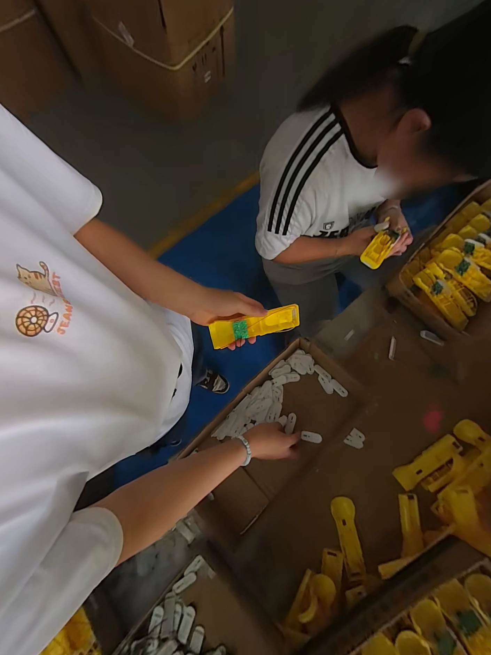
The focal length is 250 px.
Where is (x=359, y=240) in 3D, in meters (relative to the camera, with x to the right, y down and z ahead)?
(0.277, -0.211, 0.612)

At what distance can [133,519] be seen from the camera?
34.7 centimetres

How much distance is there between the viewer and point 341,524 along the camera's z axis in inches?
22.62

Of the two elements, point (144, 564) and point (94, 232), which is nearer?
point (94, 232)

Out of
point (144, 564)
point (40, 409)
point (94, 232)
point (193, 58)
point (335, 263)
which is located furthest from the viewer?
point (193, 58)

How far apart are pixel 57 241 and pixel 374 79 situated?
0.57 m

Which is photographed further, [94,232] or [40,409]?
[94,232]

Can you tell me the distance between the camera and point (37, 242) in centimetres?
21.0

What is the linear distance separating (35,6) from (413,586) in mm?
2763

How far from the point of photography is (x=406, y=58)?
15.58 inches

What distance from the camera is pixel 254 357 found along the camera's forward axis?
4.314 ft

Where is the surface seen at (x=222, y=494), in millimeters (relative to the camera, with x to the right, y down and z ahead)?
(-53, 384, 581)

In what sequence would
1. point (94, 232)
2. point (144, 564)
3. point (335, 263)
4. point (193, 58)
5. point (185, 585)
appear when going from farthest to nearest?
point (193, 58) > point (335, 263) > point (144, 564) > point (185, 585) > point (94, 232)

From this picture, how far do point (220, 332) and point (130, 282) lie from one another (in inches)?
6.54

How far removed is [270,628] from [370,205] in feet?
3.02

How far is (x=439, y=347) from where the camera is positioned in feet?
2.03

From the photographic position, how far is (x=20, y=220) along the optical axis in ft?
0.65

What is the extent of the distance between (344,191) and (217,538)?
2.564ft

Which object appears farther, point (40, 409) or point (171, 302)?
point (171, 302)

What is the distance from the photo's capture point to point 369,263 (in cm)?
53.8

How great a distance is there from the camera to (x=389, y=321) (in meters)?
0.66

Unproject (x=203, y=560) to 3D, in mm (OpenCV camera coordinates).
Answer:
(-87, 478, 518)

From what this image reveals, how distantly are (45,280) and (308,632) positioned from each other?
741 millimetres
